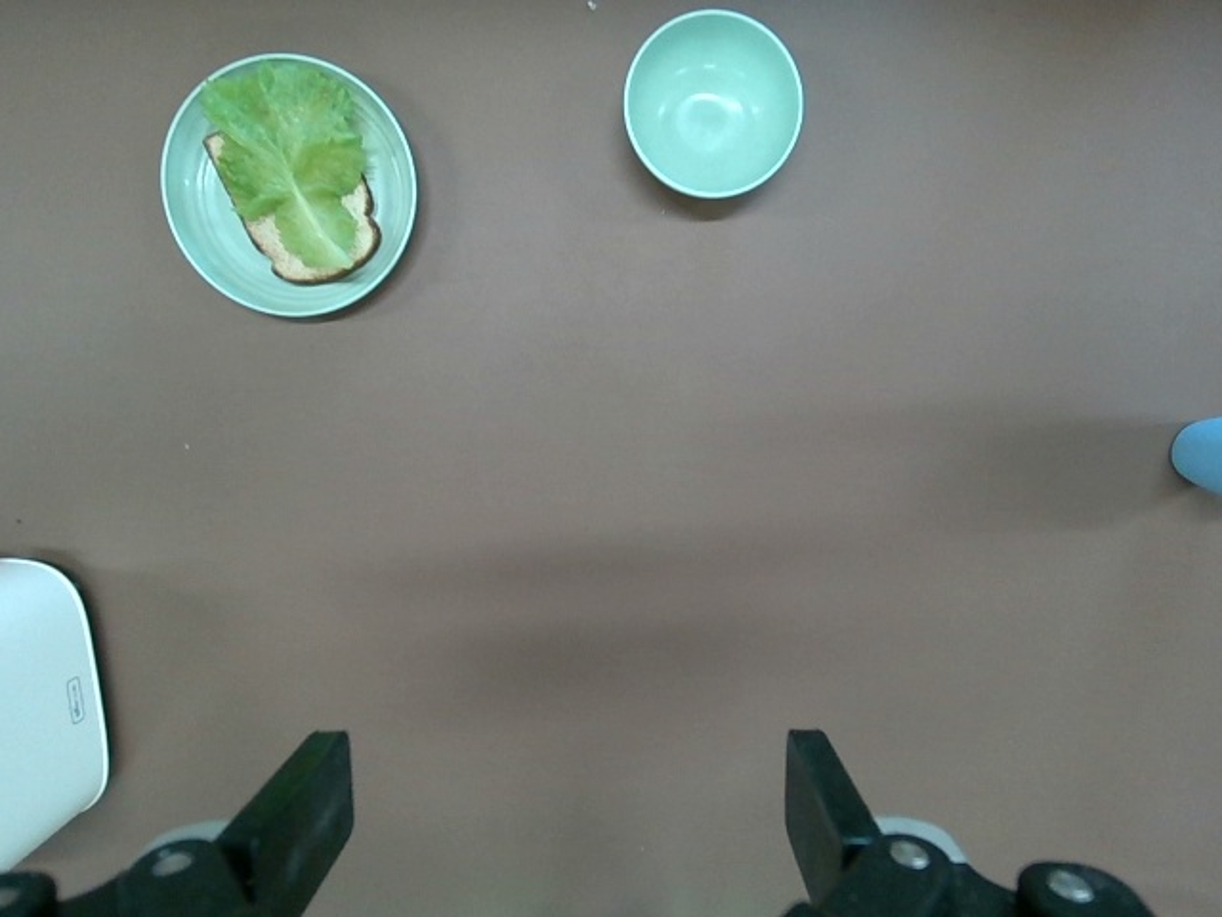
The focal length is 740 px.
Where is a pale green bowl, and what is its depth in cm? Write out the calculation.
Location: (715, 85)
Opposite edges: (625, 104), (802, 104)
Size in pixels = 802 - 625 = 177 px
Physical size ≈ 13.4 cm
Depth = focal length · physical size / size in pixels = 740 · 13.4 / 177 = 56.0 cm
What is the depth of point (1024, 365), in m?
0.63
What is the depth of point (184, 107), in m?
0.57
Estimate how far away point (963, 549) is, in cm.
65.4
